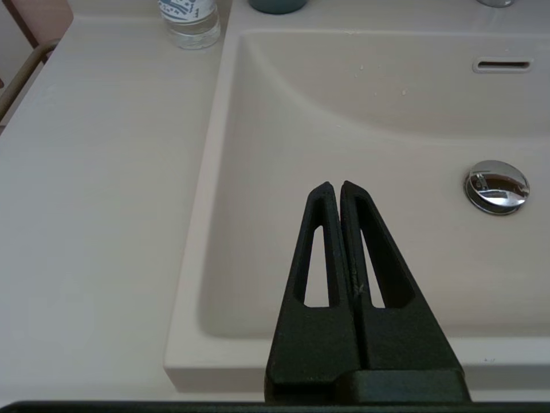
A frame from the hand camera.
Give your best guess for how wide the drain plug is.
1: 0.04 m
2: 0.07 m
-> 2: 0.07 m
